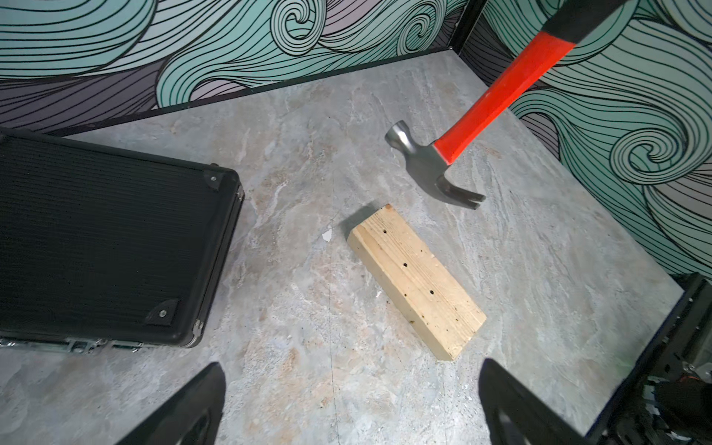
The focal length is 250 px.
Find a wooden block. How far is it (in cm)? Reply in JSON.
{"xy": [418, 281], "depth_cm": 33.8}
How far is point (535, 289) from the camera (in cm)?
41.6
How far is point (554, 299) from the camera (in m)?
0.414
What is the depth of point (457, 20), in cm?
71.2
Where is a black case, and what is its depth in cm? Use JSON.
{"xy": [108, 246], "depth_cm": 27.6}
